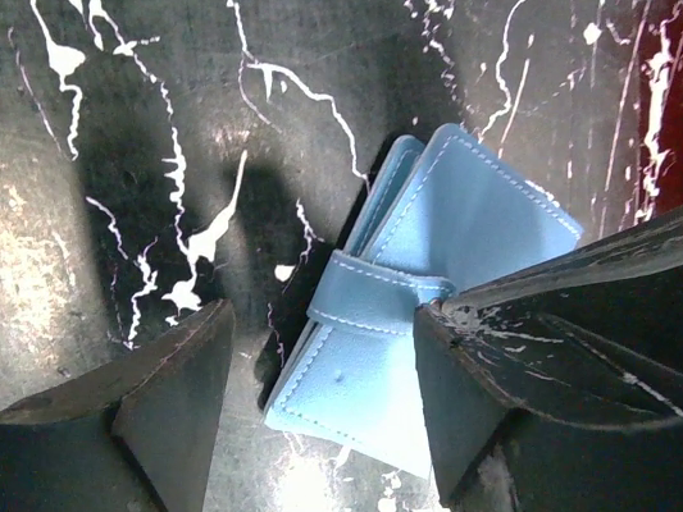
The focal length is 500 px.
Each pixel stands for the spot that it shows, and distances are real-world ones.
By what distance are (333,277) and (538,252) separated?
0.07 metres

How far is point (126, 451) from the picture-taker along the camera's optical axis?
7.2 centimetres

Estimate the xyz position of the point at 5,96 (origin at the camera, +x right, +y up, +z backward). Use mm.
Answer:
(-83, 39, -119)

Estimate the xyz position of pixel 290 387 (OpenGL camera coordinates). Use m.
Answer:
(-0.016, -0.040, -0.154)

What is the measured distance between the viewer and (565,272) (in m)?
0.12

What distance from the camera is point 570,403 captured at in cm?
7.6

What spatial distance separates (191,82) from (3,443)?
4.32 inches

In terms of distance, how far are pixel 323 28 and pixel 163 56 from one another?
0.150 feet

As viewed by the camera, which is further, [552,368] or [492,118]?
[492,118]

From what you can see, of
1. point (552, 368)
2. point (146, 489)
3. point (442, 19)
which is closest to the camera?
point (146, 489)

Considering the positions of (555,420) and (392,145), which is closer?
(555,420)

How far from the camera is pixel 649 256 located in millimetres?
103

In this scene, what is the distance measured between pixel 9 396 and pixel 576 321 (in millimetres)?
154

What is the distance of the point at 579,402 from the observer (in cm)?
7.7

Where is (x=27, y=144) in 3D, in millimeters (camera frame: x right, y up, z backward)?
(-80, 28, -123)

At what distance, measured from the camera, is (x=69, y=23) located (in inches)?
4.71

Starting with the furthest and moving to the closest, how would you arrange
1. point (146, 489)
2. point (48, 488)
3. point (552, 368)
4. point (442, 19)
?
point (442, 19) → point (552, 368) → point (146, 489) → point (48, 488)

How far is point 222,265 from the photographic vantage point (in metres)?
0.15

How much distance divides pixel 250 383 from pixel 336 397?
29mm

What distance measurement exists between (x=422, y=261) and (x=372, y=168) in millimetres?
34

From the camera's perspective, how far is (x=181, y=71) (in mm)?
132

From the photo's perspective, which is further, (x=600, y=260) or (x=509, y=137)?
(x=509, y=137)

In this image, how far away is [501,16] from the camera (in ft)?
0.53
